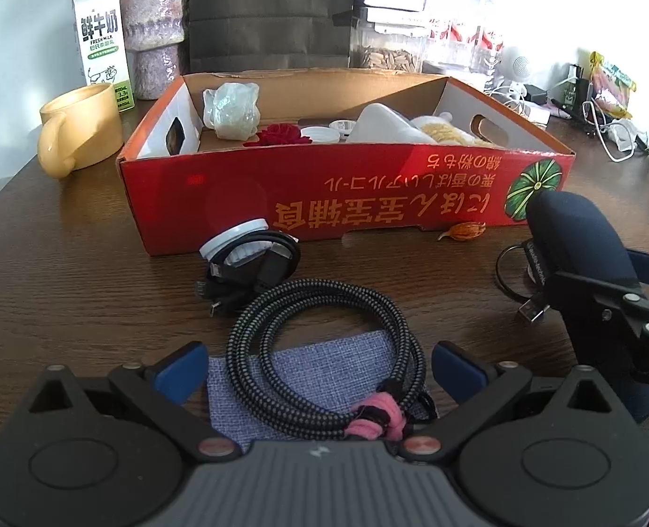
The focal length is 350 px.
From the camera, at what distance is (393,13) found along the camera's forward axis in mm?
412

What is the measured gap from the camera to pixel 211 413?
0.450 feet

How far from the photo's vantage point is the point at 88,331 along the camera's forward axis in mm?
167

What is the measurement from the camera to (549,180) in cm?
23.5

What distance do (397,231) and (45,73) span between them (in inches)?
31.16

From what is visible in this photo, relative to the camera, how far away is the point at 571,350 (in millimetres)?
172

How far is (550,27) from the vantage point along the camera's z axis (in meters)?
0.529

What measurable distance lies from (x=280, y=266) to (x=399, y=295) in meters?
0.071

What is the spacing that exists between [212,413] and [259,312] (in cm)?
5.6

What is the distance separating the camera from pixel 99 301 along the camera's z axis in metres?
0.184

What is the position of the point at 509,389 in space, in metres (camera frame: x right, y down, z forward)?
(0.048, 0.033, 0.079)

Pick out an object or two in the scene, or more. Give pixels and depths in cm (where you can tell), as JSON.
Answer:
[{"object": "white container", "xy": [380, 124], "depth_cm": 23.4}, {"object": "yellowish packet", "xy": [444, 131], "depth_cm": 24.5}, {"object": "braided cable", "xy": [323, 334]}, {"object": "small dried pod", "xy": [464, 230], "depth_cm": 23.7}, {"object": "crumpled clear bag", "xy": [231, 111]}, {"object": "grey-blue fabric square", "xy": [323, 367], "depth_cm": 16.0}]

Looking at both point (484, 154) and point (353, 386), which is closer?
point (353, 386)

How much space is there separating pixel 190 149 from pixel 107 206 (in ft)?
0.318

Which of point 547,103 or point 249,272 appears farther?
point 547,103

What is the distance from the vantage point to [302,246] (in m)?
0.229

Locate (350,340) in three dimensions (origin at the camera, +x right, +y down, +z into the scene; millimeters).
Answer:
(13, 39, 173)

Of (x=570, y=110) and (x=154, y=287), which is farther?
(x=570, y=110)
